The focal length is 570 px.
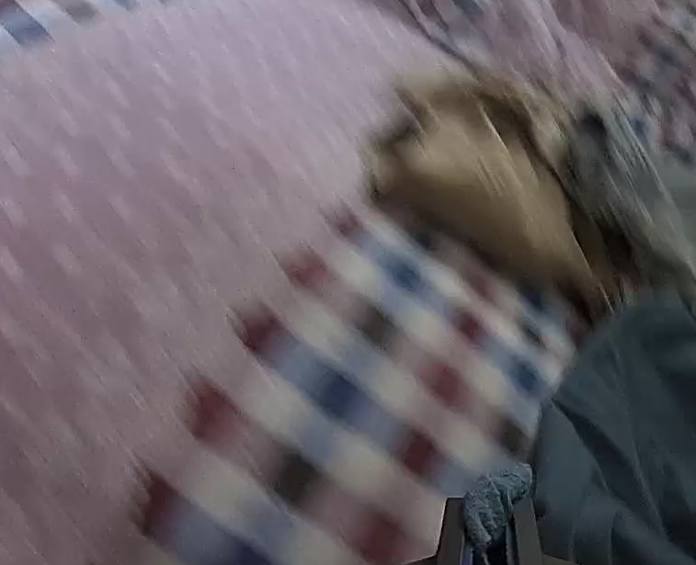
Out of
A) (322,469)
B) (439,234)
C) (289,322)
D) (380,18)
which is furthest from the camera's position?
(380,18)

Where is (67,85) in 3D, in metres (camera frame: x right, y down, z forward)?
(-0.175, -0.122, 0.301)

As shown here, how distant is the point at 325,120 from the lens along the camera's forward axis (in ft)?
1.34

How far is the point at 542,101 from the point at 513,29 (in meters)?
0.22

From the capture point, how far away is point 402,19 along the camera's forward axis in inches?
24.69

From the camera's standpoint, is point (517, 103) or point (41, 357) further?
point (517, 103)

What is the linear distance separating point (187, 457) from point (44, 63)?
0.857 ft

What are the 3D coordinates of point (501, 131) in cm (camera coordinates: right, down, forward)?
(12.0, -12.6, 44.1)

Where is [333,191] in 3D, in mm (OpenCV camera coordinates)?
(-10, -56, 346)

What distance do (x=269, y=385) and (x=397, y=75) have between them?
376 millimetres

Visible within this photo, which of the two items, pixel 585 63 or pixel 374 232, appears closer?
pixel 374 232

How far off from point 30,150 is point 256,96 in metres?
0.17

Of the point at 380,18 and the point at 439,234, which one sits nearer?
the point at 439,234

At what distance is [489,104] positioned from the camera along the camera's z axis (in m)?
0.46

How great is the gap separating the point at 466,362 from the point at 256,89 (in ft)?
0.79

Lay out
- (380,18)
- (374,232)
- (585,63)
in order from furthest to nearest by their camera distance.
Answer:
(585,63)
(380,18)
(374,232)

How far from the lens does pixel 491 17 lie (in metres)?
0.64

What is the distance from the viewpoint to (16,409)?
0.20m

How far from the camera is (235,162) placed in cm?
31.6

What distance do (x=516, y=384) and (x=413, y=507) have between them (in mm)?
112

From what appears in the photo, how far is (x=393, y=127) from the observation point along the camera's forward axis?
0.43 metres

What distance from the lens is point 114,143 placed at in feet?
0.94

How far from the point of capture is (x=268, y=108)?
376 millimetres
